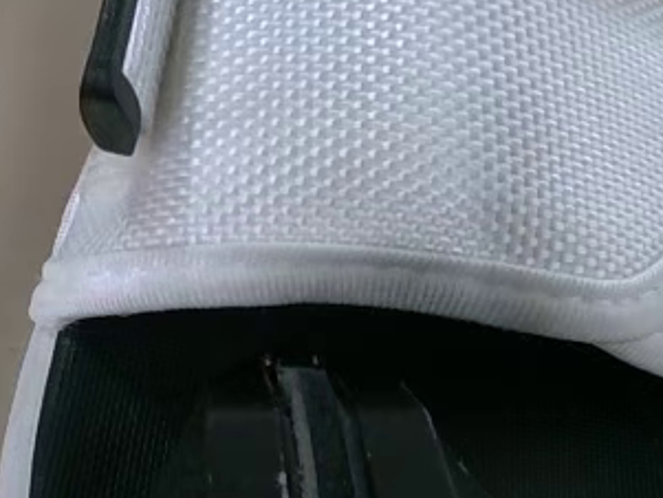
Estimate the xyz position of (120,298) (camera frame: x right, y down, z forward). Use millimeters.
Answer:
(-21, 5, 84)

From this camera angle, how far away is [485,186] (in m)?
0.092

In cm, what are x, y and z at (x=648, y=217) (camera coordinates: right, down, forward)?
(3.6, -0.3, 10.2)

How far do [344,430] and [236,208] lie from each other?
25mm

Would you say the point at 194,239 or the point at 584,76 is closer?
the point at 194,239

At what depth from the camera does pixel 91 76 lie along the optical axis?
0.082 meters

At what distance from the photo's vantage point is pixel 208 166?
8.7cm

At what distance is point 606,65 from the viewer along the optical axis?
0.108m

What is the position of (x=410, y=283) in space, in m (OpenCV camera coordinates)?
(0.007, 0.003, 0.085)

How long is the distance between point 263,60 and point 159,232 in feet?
0.073

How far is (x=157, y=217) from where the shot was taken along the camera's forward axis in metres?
0.085

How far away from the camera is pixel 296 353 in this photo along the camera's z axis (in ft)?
0.304

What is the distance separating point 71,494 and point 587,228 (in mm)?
62

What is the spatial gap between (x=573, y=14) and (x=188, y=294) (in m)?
0.059

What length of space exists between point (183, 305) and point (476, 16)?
47mm

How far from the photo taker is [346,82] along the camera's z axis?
0.302ft

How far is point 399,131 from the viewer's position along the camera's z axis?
3.58 inches

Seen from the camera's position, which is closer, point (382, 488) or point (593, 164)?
point (382, 488)

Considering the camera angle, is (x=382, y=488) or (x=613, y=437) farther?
(x=613, y=437)

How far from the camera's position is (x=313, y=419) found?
0.075 meters

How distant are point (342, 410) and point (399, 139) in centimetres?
3.0
